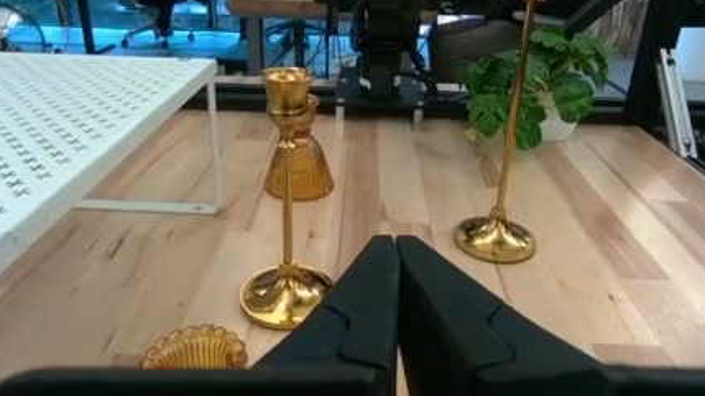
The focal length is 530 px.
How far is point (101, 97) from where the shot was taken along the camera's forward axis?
34.5cm

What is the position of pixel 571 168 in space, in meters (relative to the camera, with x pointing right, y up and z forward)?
(0.256, 0.035, 0.625)

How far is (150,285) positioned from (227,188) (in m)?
0.170

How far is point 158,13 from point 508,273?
337.2cm

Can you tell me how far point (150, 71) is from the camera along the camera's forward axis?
0.409m

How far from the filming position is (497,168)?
0.619 m

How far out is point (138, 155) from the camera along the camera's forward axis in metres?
0.620

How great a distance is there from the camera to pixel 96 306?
1.233ft

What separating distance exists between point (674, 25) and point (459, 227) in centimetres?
47.1

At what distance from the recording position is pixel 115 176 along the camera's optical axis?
0.567m

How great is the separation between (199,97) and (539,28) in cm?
48.4

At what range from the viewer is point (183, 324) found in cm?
36.3

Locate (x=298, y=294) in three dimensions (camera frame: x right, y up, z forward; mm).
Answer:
(-38, -67, 375)

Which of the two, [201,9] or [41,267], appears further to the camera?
[201,9]

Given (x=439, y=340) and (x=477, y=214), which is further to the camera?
(x=477, y=214)

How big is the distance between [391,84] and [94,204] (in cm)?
42.3

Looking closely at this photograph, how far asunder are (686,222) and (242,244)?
16.50 inches

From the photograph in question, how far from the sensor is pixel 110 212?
497 mm

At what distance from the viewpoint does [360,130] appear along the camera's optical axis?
0.720 metres

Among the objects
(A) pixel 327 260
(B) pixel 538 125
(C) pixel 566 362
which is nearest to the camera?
(C) pixel 566 362

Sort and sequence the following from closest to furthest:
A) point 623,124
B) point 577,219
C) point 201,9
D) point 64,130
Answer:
point 64,130 → point 577,219 → point 623,124 → point 201,9

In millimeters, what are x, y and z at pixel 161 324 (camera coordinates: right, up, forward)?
(-129, -85, 363)

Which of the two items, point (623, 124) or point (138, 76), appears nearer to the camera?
point (138, 76)
